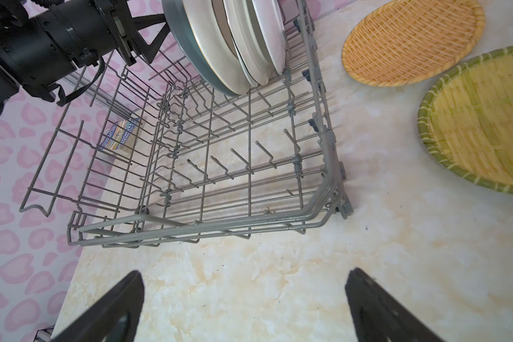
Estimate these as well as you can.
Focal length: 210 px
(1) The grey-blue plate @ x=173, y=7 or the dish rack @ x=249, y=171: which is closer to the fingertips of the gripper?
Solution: the dish rack
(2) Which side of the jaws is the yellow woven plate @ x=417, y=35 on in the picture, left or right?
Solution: right
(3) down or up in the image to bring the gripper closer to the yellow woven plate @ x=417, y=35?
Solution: up
